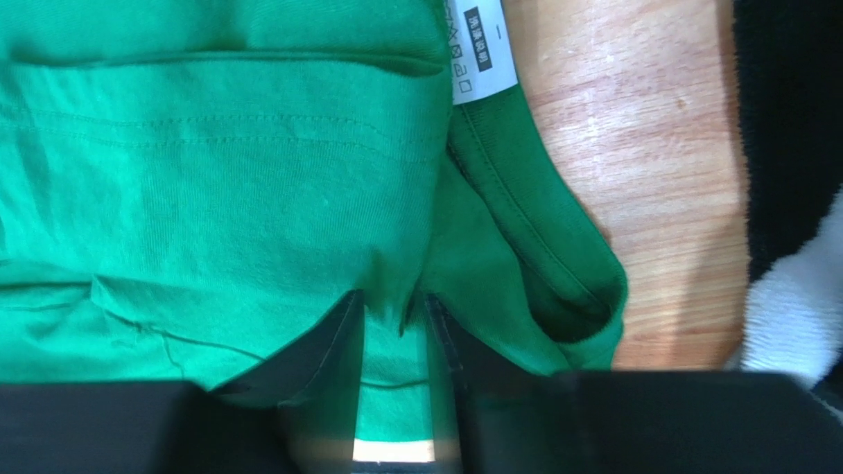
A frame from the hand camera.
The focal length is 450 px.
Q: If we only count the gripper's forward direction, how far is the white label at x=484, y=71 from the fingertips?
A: ~3.2 centimeters
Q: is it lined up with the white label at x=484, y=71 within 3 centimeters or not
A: No
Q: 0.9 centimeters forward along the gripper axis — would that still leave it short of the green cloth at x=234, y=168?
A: Yes
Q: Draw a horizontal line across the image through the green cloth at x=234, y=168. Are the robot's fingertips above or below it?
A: Below
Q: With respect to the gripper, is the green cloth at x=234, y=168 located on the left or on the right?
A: Left
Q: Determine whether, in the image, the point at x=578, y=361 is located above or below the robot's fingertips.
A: Below
